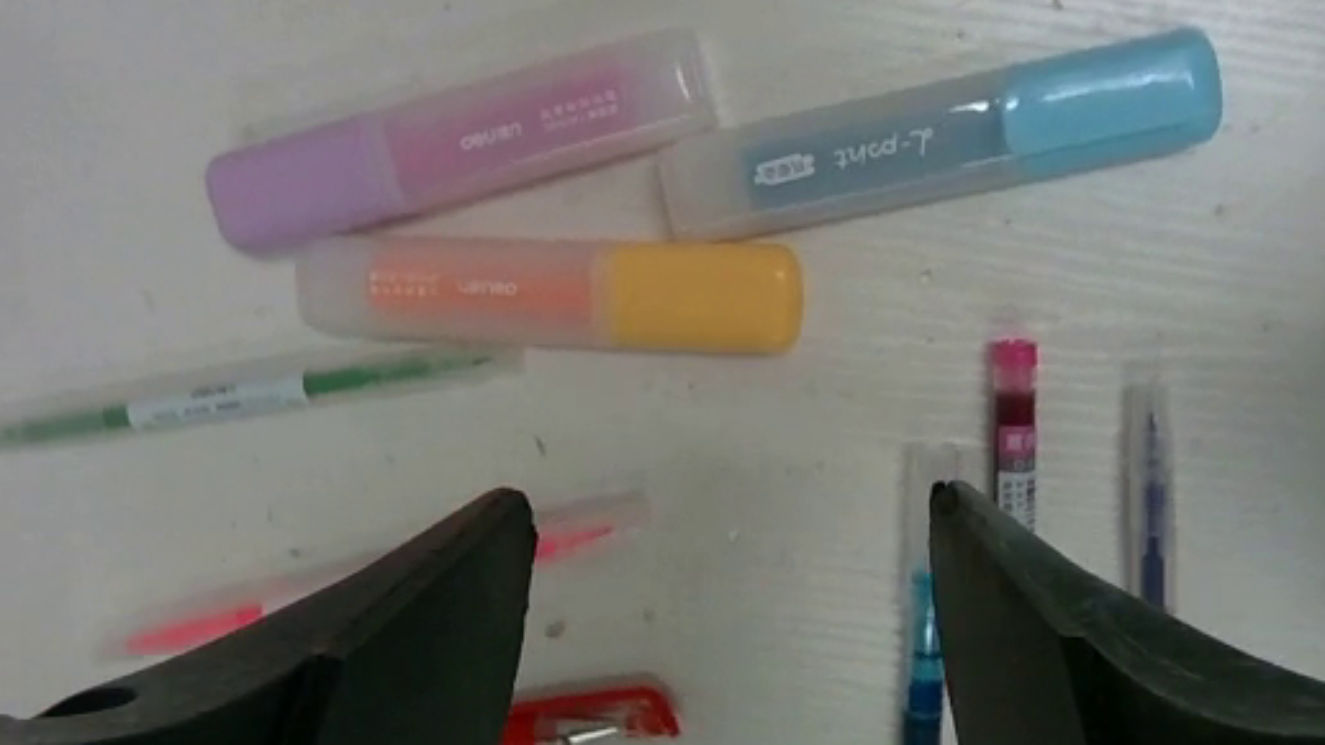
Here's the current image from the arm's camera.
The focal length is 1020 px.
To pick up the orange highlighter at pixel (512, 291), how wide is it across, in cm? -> 2.3 cm
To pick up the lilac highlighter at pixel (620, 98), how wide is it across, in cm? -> 2.3 cm
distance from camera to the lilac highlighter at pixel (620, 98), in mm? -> 221 mm
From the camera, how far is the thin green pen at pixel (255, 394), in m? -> 0.247 m
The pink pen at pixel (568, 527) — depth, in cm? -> 24.6 cm
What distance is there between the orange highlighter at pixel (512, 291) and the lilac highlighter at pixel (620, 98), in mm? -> 48 mm
